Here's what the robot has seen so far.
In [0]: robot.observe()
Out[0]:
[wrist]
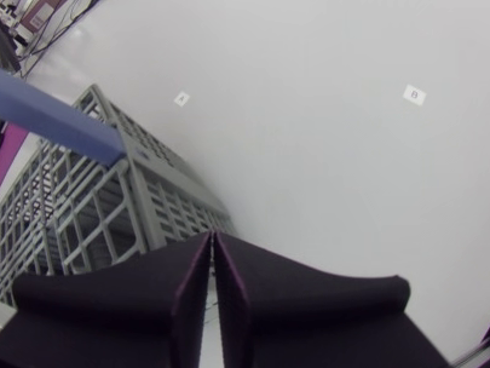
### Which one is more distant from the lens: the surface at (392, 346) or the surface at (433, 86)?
the surface at (433, 86)

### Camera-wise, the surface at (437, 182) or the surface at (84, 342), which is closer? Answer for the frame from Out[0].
the surface at (84, 342)

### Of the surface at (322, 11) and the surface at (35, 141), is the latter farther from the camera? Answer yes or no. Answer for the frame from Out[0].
yes

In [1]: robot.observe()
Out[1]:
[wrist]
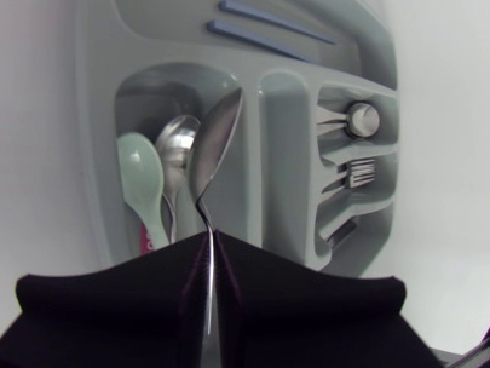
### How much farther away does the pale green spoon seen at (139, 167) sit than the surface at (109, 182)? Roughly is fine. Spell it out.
twenty-eight millimetres

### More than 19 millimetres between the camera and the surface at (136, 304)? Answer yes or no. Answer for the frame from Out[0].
yes

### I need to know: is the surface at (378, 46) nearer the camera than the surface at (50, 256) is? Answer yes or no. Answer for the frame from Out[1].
no

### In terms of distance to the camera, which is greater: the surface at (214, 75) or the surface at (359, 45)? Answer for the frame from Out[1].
the surface at (359, 45)

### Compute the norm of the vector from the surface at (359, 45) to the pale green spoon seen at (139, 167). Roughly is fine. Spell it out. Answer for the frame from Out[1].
three hundred thirty millimetres

